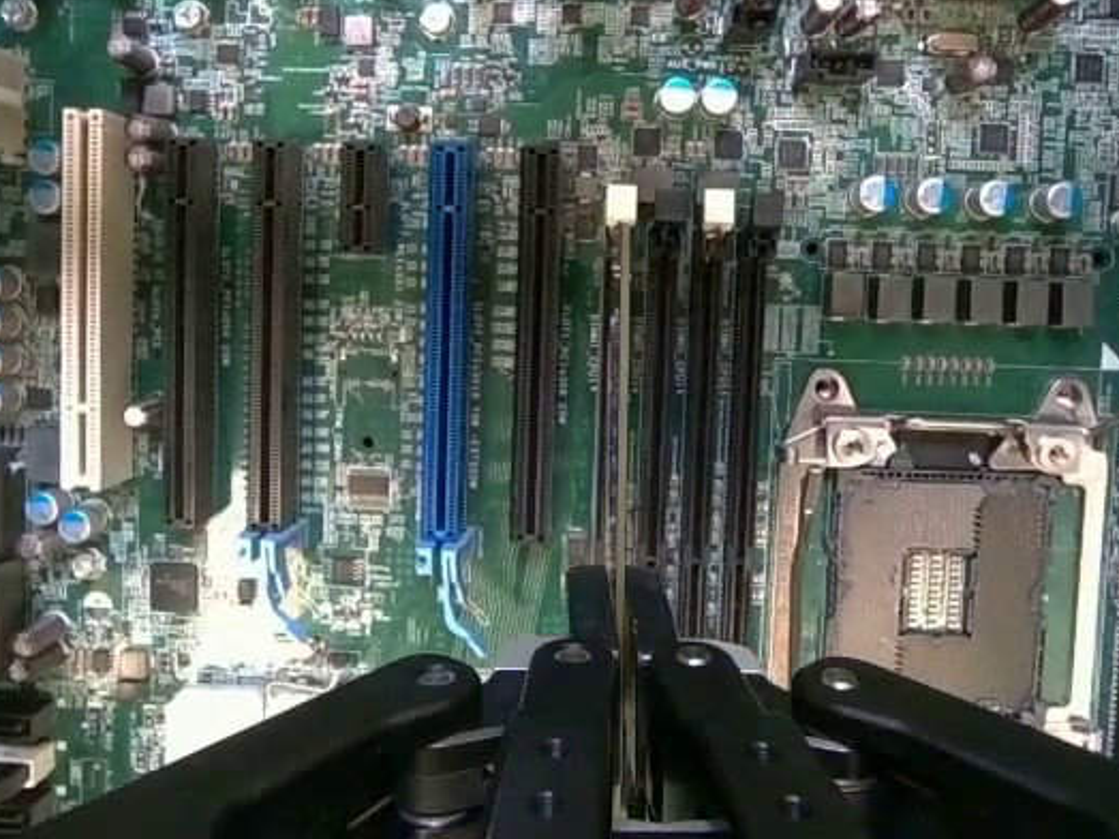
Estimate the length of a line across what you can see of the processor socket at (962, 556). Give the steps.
True size ≈ 7.7 cm
Edges: (774, 550), (1103, 561)
Size in the image = √((1103 − 774)² + (561 − 550)²) = 329 px
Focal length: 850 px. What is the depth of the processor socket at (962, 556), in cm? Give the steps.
Depth = focal length × true size ÷ size in the image = 850 × 7.7 ÷ 329 = 19.9 cm
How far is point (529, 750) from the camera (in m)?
0.084
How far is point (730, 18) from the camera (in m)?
0.183
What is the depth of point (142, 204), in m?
0.199
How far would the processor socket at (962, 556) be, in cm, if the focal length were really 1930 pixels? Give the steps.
Depth = focal length × true size ÷ size in the image = 1930 × 7.7 ÷ 329 = 45.2 cm
